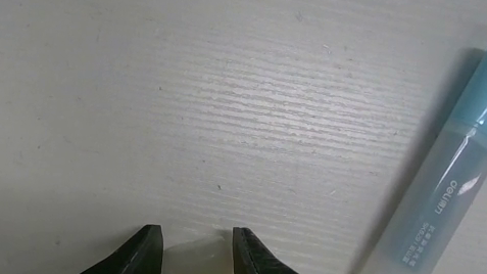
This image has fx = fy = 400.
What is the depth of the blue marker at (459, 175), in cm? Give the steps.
Actual size ≈ 2.2 cm
Opposite edges: (427, 156), (479, 187)
Size in pixels = sqrt((479 - 427)^2 + (187 - 156)^2) = 61 px
Distance = focal length * actual size / size in pixels = 400 * 2.2 / 61 = 14.4 cm
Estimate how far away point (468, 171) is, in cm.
14.9
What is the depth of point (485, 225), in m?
0.167
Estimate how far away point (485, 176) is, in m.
0.151
